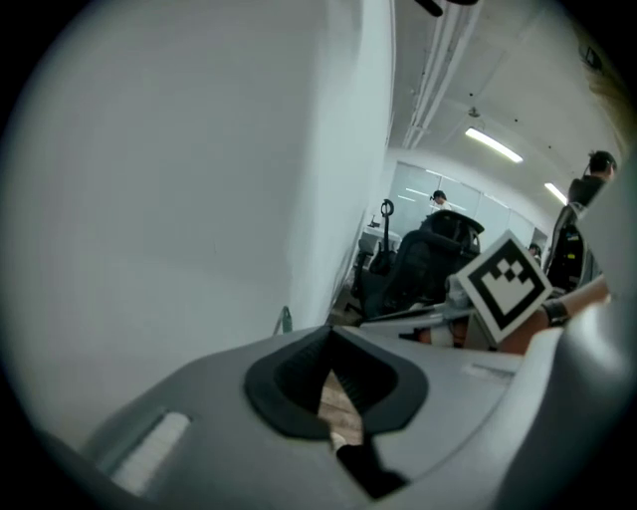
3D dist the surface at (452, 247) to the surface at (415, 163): 3.33 m.
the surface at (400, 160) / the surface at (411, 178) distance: 0.47 m.
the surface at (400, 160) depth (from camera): 2.79 m.
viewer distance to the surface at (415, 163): 2.70 m.
